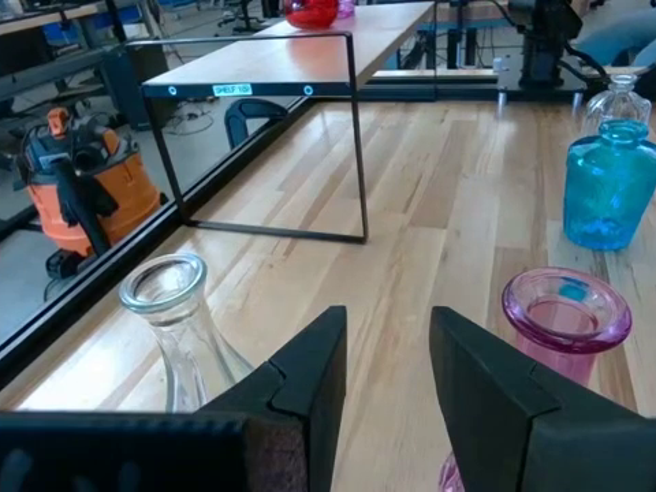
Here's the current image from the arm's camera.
Along the viewing direction, how far away is the spot at pixel (x=141, y=335)? Round it.
Answer:
roughly 35 centimeters
Along the viewing direction, how far away is the spot at pixel (x=67, y=129)? Round it.
Answer:
roughly 174 centimeters
Along the viewing direction, how far away is the spot at pixel (x=304, y=369)? Round it.
Answer:
roughly 7 centimeters
Along the viewing direction, how far away is the spot at pixel (x=369, y=211)? Round it.
Answer:
roughly 46 centimeters
Along the viewing direction, how far away is the spot at pixel (x=640, y=258)? Round it.
Answer:
roughly 34 centimeters
Along the viewing direction, how far away is the spot at pixel (x=477, y=299)? Round it.
Answer:
roughly 33 centimeters
What's the spatial distance between the spot at pixel (x=597, y=325) and the spot at pixel (x=304, y=369)? Round it.
Answer:
roughly 9 centimeters
